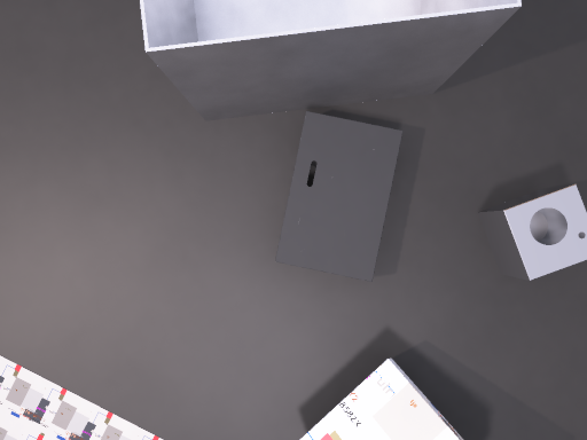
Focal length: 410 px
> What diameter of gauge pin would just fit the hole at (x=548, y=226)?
About 2.9 cm.
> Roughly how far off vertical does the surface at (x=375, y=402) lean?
About 67°.
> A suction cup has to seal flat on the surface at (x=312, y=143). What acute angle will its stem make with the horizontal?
About 90°.
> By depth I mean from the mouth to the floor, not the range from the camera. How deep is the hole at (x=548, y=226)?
About 2.5 cm.
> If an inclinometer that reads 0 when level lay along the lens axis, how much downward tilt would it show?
About 89°.
